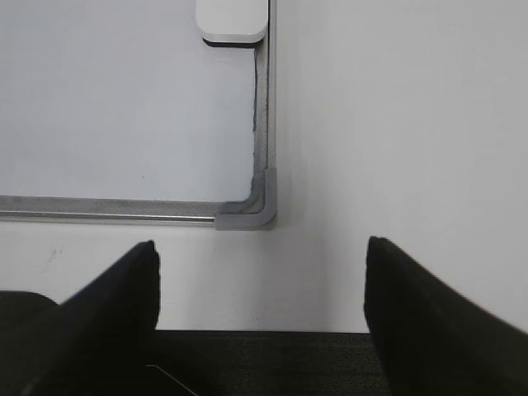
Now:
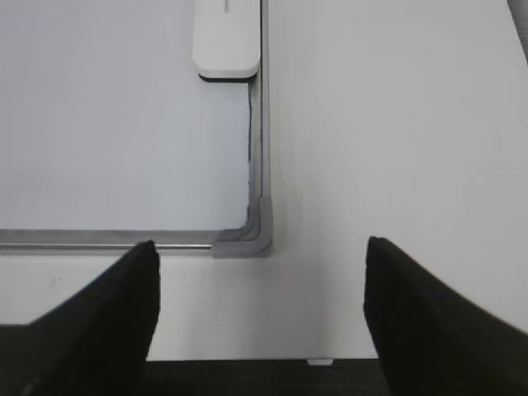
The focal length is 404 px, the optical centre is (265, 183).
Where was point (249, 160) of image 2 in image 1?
[254, 131]
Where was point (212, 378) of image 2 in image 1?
[213, 348]
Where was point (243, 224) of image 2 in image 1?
[247, 197]
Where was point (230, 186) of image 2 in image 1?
[234, 158]
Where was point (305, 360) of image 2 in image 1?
[306, 333]
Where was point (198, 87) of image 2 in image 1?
[202, 51]
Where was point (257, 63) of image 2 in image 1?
[265, 28]
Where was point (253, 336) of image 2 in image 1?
[255, 308]
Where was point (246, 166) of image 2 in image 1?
[250, 136]
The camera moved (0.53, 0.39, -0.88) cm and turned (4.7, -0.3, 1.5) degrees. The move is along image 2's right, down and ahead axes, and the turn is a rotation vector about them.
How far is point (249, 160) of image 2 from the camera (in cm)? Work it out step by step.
Match in image 1: (254, 131)
Lens distortion: small
Corrected for the turn = (254, 131) rotated by (-4.7, 0.3, -1.5) degrees = (255, 165)
Shift in x = 255 - 249 = 6 px, too small to triangulate
Estimated depth ≈ 34.4 cm
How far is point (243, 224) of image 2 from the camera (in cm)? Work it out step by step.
Match in image 1: (247, 197)
Lens distortion: small
Corrected for the turn = (247, 197) rotated by (-4.7, 0.3, -1.5) degrees = (250, 231)
Shift in x = 250 - 243 = 7 px, too small to triangulate
Estimated depth ≈ 32.0 cm
